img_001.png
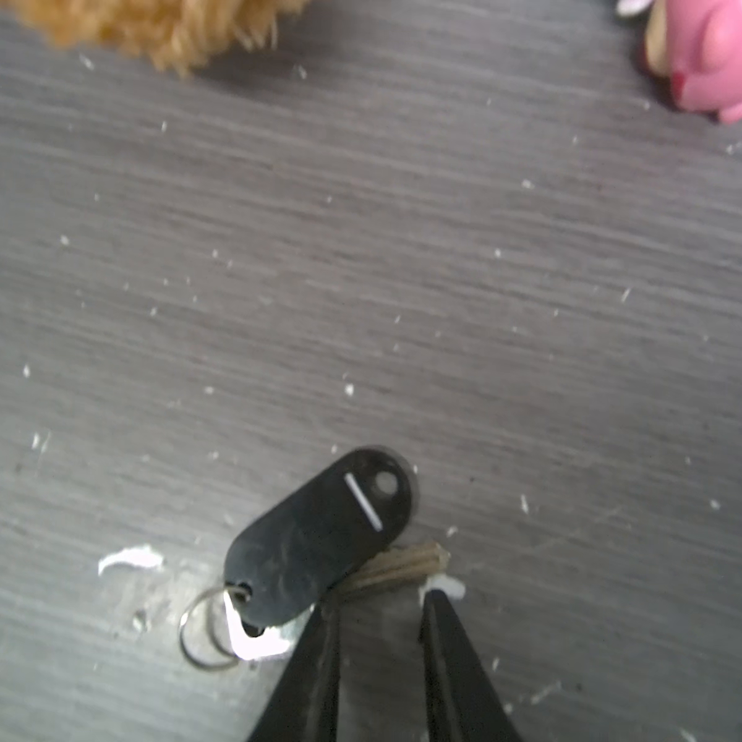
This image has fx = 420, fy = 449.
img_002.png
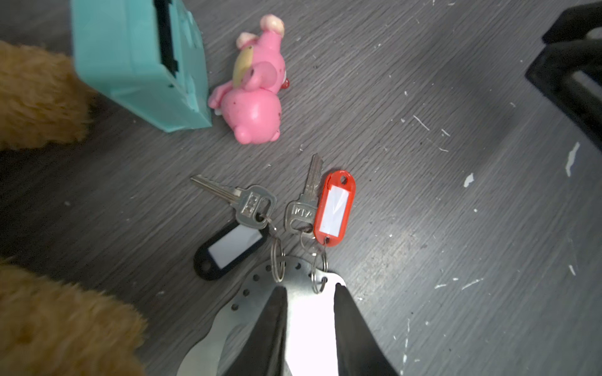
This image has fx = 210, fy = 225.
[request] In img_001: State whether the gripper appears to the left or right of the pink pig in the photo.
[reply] Left
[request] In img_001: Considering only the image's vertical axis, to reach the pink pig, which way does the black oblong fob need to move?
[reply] Up
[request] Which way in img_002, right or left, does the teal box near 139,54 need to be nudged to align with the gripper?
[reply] Right
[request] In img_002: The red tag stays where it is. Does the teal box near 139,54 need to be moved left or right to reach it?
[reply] Right
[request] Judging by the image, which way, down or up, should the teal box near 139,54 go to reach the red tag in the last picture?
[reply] Down
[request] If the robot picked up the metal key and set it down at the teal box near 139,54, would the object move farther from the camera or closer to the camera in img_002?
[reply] Closer
